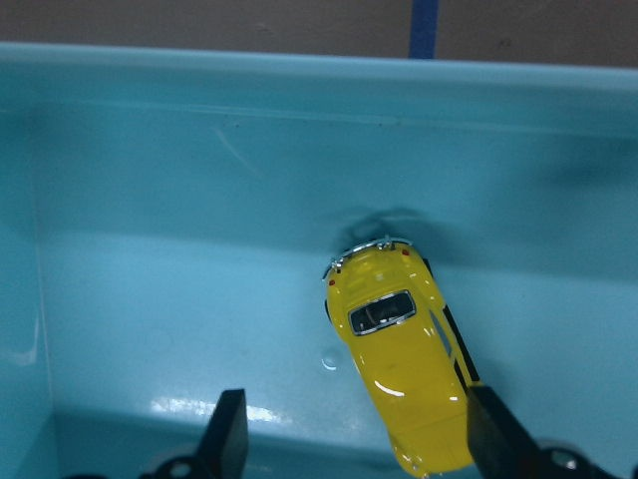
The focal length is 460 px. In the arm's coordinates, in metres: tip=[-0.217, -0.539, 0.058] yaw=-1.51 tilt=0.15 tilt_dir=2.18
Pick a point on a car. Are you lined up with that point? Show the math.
Car: at (386, 308)
Going straight down, the gripper lands at: (357, 379)
Gap right in the image ≈ 0.011 m
Gap up in the image ≈ 0.029 m
Image right, in the arm's axes = (cos(yaw), sin(yaw)) = (cos(-1.51), sin(-1.51)) = (0.061, -0.998)
Image up, in the arm's axes = (-sin(yaw), cos(yaw)) = (0.998, 0.061)
Move = gap right × image right + gap up × image up = 0.011 × (0.061, -0.998) + 0.029 × (0.998, 0.061) = (0.030, -0.009) m
Target = tip + move = (-0.217, -0.539) + (0.030, -0.009) = (-0.187, -0.548) m
Length of the move = √(0.030² + (-0.009)²) = 0.031 m
Lined up (within 0.02 m)? 0.031 ≥ 0.02, so no
